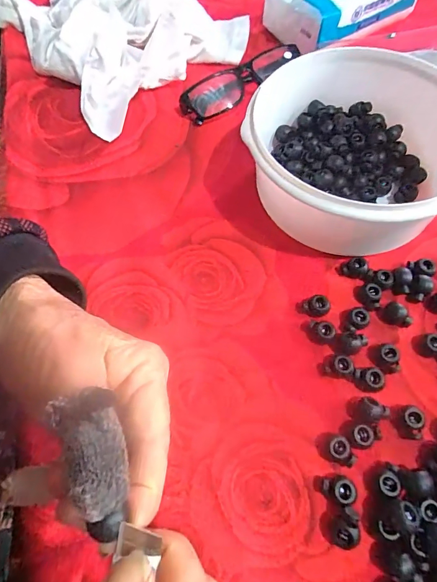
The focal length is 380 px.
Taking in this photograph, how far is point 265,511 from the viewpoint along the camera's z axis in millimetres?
229

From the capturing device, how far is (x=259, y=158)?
0.25 metres

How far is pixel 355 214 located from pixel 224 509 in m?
0.19

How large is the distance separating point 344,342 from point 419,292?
2.72 inches

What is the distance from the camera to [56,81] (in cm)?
38.6

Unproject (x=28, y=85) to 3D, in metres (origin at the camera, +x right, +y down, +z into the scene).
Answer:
(-0.195, -0.211, 0.378)

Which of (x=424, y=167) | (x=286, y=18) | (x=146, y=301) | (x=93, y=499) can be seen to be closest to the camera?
(x=93, y=499)

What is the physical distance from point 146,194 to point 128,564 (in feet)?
0.86

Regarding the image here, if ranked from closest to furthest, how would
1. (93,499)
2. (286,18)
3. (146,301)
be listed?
(93,499), (146,301), (286,18)

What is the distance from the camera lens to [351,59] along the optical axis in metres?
0.29

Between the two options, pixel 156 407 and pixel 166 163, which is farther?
pixel 166 163

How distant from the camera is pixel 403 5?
41.1 cm

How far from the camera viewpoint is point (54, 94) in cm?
37.2

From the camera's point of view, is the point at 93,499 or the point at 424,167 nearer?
the point at 93,499

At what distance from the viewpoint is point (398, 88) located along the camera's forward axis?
0.30 m

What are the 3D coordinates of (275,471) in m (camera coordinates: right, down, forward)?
(0.035, 0.108, 0.237)

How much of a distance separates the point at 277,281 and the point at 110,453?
0.18 m

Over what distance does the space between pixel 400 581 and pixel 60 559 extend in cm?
17.7

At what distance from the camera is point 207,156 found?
343 mm

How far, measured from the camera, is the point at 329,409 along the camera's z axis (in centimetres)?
25.0

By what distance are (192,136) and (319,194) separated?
0.582ft

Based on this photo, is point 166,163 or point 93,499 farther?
point 166,163

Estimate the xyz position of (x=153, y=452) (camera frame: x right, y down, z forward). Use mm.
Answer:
(-28, 70, 172)
